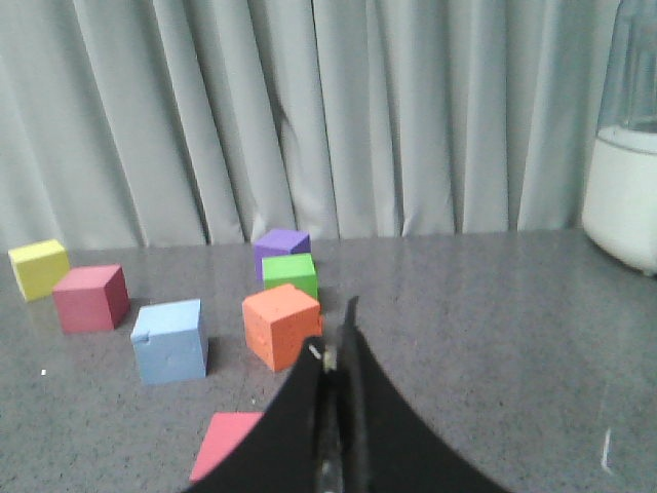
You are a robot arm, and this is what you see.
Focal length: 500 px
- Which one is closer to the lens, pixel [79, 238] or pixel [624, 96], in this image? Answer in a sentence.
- That's pixel [624, 96].
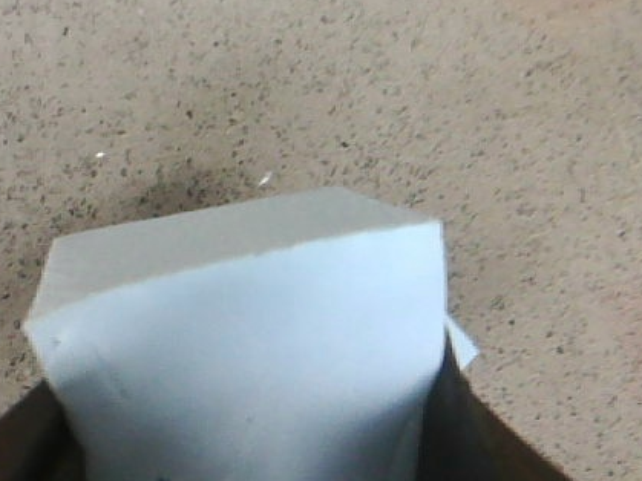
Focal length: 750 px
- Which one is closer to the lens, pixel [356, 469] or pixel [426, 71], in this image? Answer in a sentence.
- That's pixel [356, 469].
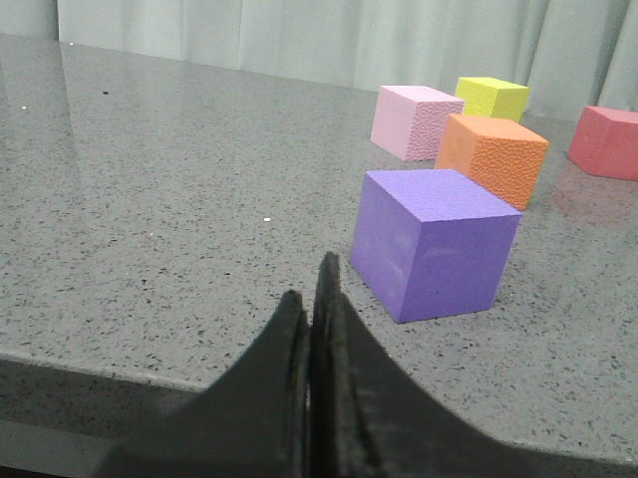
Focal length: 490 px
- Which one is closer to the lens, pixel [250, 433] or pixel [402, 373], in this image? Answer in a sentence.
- That's pixel [250, 433].
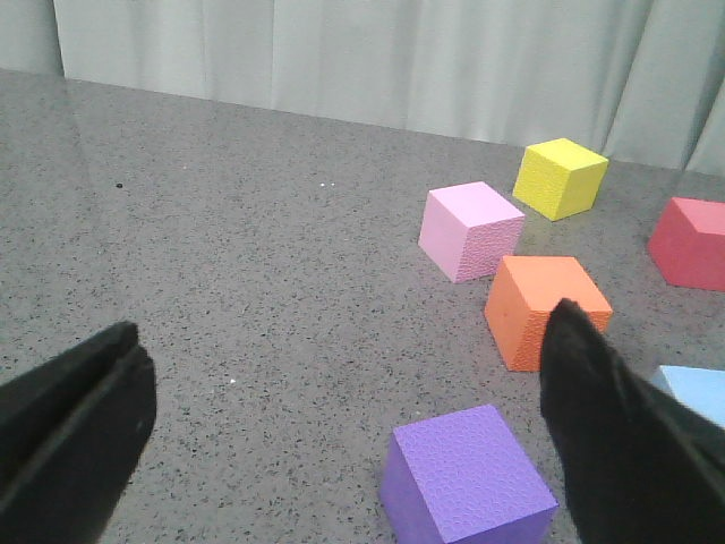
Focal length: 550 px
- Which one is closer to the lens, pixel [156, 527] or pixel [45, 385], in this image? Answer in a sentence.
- That's pixel [45, 385].
